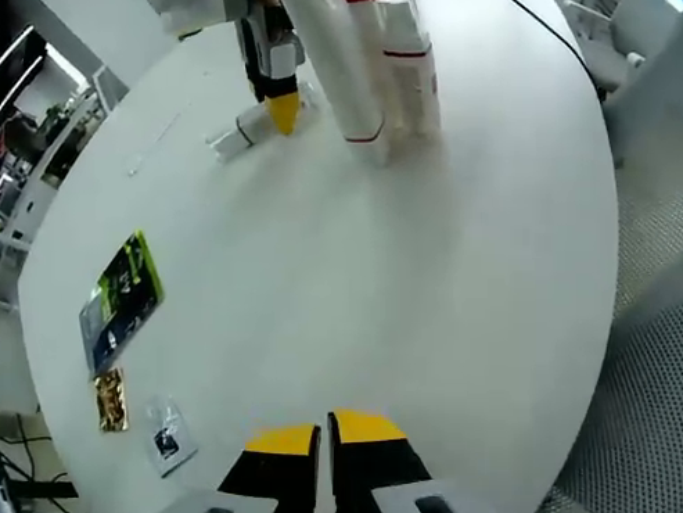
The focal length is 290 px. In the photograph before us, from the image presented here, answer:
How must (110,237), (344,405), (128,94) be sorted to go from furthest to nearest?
(128,94), (110,237), (344,405)

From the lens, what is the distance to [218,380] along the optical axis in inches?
7.24

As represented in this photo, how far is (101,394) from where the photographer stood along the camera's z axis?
20.8cm

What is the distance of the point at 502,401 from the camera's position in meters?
0.132

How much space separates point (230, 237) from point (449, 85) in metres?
0.253

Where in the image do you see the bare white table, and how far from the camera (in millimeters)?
[423,307], 168 millimeters

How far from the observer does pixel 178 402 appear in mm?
184

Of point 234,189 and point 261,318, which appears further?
point 234,189

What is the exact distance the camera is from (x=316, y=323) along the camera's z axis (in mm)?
182

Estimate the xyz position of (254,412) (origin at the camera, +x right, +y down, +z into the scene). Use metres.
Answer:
(-0.056, 0.102, 0.168)

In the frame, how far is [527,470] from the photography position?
10.8 centimetres

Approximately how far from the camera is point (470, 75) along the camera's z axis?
24.2 centimetres

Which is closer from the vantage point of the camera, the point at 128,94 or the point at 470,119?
the point at 470,119

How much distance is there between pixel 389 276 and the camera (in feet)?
0.597

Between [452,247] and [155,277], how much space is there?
0.260m

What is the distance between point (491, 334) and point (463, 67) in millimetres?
273

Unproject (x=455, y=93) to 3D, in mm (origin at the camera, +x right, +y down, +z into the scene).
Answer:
(110, -156, 235)

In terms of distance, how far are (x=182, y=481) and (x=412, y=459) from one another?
207mm
